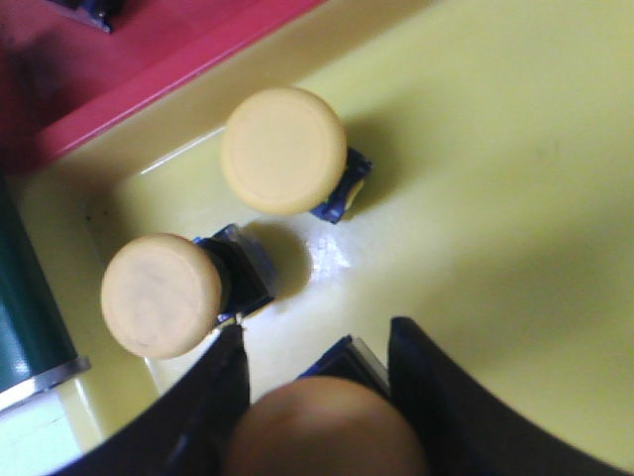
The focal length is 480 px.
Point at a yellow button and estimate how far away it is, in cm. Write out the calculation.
Location: (284, 149)
Edge pixels: (283, 88), (283, 214)
Size in pixels = 214 - 88 = 126 px
True size ≈ 3.7 cm
Depth = focal length · true size / size in pixels = 480 · 3.7 / 126 = 14.1 cm
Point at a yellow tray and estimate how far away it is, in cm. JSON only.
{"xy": [487, 230], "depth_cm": 20.4}
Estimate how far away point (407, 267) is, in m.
0.21
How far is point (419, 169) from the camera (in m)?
0.21
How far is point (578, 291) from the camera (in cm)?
19.7
